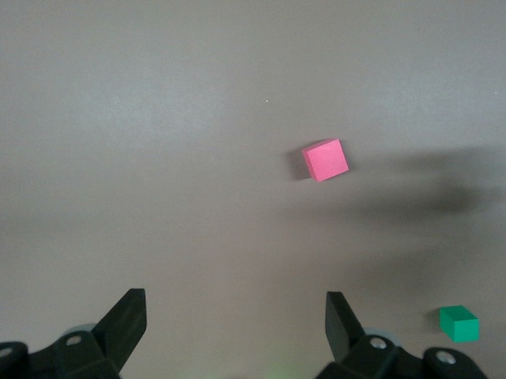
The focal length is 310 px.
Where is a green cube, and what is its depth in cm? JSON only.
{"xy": [459, 323], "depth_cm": 61.3}
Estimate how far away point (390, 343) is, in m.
0.111
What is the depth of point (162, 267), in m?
0.644
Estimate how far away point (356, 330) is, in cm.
11.5
